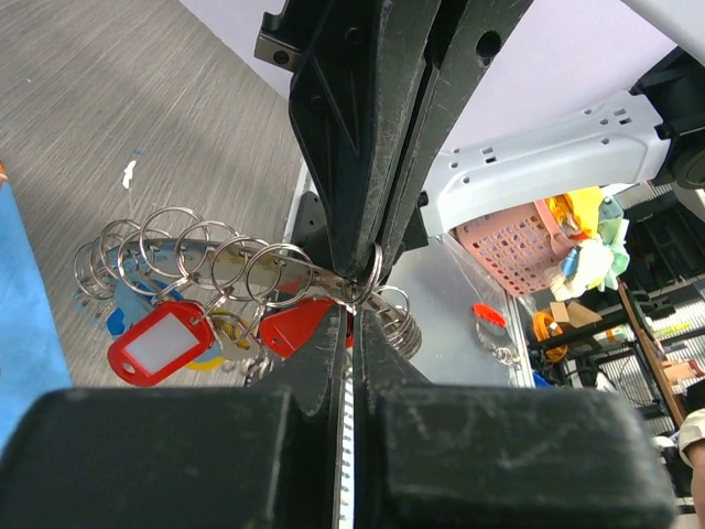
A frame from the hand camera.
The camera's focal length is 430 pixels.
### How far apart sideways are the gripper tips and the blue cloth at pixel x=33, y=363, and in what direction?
17.3 centimeters to the left.

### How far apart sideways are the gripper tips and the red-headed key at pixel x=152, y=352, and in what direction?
7.1 centimeters to the left.

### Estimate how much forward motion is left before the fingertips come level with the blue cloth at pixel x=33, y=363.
Approx. 2.6 centimeters.

